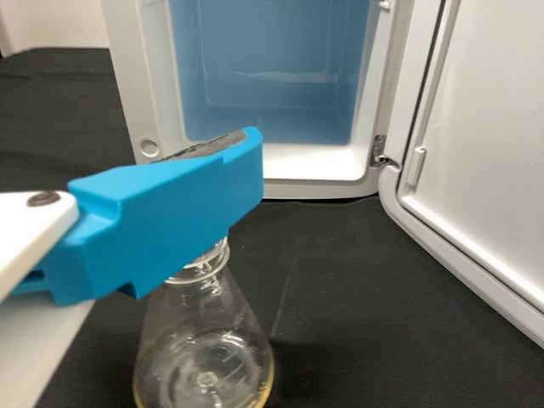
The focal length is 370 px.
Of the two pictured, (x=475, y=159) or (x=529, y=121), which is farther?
(x=475, y=159)

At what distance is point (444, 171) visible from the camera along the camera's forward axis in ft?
0.999

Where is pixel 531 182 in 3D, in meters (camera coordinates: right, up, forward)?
(0.169, 0.014, 0.241)

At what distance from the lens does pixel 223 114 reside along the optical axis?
527mm

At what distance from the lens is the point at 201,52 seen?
51.0cm

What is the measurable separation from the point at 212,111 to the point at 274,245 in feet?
0.874

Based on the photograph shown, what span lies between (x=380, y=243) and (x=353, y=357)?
0.413ft

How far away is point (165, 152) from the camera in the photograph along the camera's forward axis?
15.18 inches

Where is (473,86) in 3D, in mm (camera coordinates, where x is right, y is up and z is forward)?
(145, 84, 265)

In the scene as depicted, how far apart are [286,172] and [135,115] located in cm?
16.2

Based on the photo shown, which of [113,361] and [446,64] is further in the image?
[446,64]

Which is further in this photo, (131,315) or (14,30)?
(14,30)

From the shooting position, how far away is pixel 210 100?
541mm

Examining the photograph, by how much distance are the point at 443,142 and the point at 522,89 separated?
72 millimetres

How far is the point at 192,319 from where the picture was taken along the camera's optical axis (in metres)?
0.173

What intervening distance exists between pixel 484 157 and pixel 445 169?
0.036 metres

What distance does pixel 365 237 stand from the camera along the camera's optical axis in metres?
0.355

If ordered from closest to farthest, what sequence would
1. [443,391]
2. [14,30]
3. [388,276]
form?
1. [443,391]
2. [388,276]
3. [14,30]

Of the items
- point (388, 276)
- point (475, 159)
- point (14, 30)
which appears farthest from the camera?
point (14, 30)

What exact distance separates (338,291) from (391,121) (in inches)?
6.53

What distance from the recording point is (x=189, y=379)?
18.4 cm

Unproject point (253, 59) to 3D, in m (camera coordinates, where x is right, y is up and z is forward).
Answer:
(-0.021, 0.205, 0.523)

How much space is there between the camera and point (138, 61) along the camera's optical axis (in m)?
0.334
